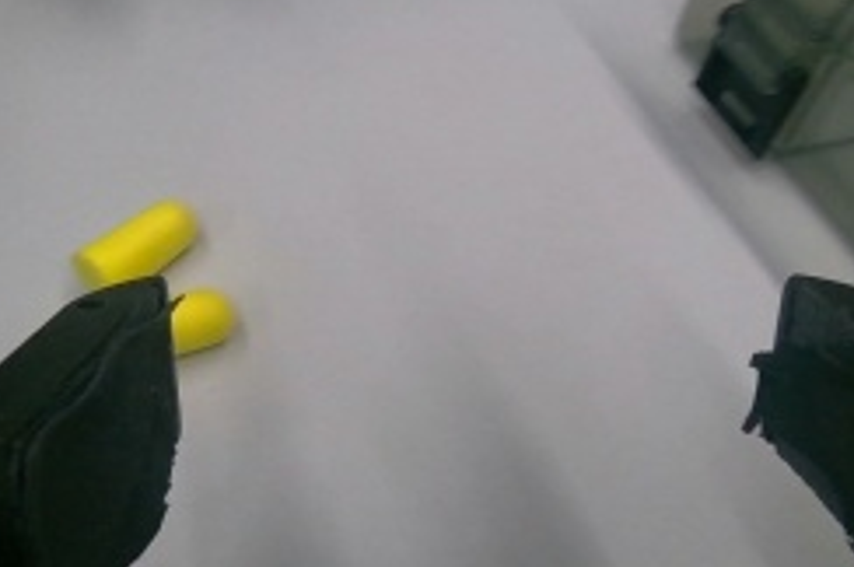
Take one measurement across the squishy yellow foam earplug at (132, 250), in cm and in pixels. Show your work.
Real size: about 2.4 cm
Endpoints: (86, 278), (195, 215)
Size in pixels = sqrt((195 - 86)^2 + (278 - 215)^2) = 126 px
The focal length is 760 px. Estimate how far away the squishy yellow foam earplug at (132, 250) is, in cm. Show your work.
Depth = focal length * real size / size in pixels = 760 * 2.4 / 126 = 14.5 cm
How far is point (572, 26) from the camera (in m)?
0.216
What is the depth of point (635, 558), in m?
0.125
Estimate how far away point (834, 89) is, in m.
0.159
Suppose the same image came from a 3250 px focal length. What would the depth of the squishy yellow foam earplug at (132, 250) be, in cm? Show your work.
Depth = focal length * real size / size in pixels = 3250 * 2.4 / 126 = 61.9 cm
